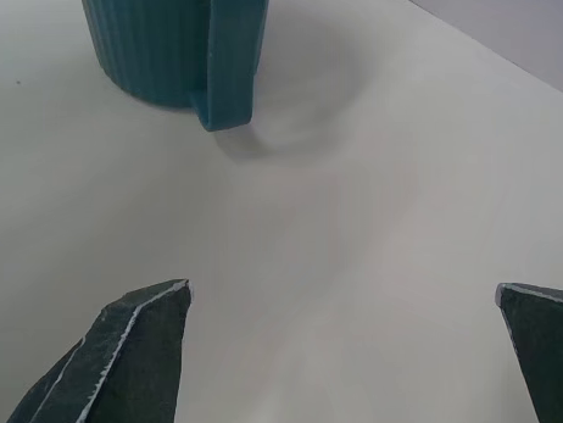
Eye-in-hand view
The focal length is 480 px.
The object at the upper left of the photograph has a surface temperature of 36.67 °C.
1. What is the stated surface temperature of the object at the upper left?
The stated surface temperature is 36.67 °C.
2. please estimate depth for the mug at (176, 23)
approximately 17.6 cm
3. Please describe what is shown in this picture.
The picture shows part of a ribbed teal mug with a handle on a plain, pale surface, with two dark gripper fingers visible at the lower edges.
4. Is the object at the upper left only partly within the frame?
Yes, the object is cut off by the top edge of the frame.
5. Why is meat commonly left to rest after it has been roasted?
Resting roasted meat helps it to retain its juices when it is carved.
6. Can you measure the spot at pixel (176, 100) to the spot at pixel (247, 100)?
approximately 3.8 cm
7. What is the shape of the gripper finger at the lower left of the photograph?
The gripper finger has an angular, wedge-like shape.
